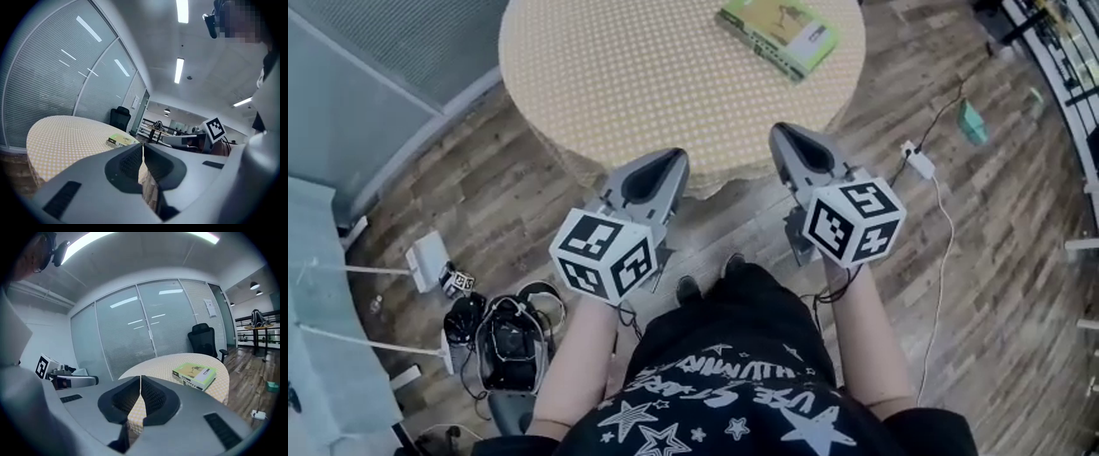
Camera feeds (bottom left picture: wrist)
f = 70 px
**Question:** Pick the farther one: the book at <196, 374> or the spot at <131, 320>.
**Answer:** spot at <131, 320>

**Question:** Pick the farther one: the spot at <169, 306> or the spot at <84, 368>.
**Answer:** spot at <84, 368>

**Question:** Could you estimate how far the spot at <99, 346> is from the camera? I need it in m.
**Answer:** 1.37

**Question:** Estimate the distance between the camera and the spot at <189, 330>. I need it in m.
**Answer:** 1.20

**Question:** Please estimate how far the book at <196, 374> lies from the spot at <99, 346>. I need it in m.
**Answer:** 1.67

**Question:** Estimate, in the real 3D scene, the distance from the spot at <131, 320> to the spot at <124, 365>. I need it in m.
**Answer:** 0.94

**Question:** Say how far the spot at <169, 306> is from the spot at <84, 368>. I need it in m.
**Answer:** 2.60

